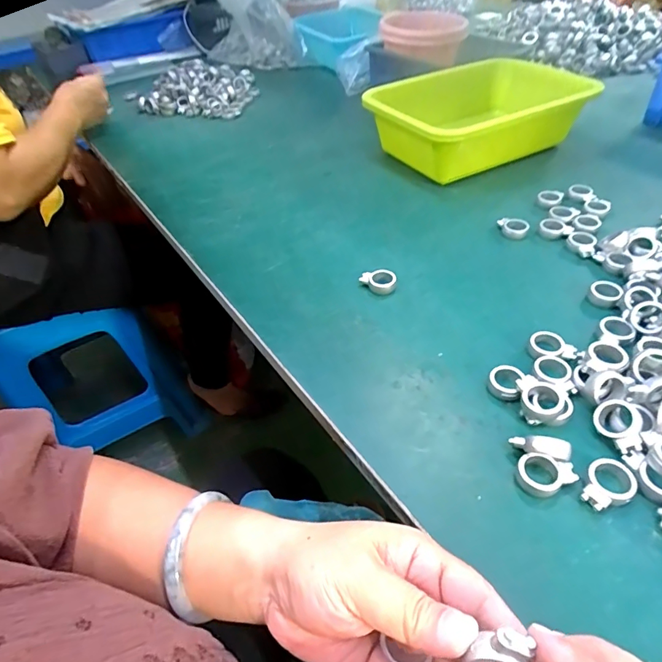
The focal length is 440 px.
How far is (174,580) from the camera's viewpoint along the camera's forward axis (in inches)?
9.11

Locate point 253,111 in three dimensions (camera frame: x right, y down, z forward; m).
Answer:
(-0.147, -0.418, 0.834)

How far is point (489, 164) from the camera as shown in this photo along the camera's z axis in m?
0.539

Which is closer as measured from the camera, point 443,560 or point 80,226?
point 443,560

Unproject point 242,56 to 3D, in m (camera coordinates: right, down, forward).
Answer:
(-0.219, -0.682, 1.091)

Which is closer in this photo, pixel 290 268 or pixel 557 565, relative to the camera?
pixel 557 565

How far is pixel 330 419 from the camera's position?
31.6 centimetres

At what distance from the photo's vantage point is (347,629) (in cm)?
18.8

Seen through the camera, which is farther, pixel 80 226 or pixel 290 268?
pixel 80 226

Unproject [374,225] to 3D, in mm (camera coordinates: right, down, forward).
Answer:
(50, -120, 498)

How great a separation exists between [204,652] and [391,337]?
0.244 m

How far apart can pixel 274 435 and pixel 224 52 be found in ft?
3.345

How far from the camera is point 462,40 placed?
767 mm

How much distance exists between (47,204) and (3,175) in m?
0.180

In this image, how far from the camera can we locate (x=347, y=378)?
13.54 inches

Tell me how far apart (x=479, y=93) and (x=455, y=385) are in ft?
1.760

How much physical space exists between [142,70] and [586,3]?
2.921ft

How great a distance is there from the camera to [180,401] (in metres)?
1.106

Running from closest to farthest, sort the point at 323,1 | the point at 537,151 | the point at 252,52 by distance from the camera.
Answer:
the point at 537,151 < the point at 252,52 < the point at 323,1

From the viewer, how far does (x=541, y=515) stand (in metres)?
0.260

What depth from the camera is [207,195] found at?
0.557 meters

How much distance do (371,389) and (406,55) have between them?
0.731 m

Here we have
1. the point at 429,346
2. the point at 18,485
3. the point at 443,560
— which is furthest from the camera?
the point at 429,346
